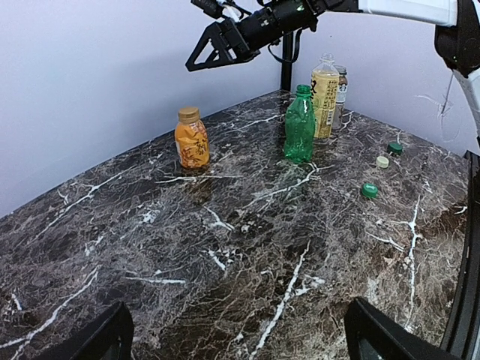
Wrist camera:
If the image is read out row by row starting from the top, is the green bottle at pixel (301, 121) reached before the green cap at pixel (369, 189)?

yes

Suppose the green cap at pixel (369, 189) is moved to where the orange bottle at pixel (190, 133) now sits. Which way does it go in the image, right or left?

left

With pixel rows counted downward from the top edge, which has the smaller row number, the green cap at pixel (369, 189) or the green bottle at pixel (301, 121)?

the green bottle

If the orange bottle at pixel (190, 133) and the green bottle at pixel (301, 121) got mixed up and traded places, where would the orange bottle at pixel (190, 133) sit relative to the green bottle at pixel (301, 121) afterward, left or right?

right

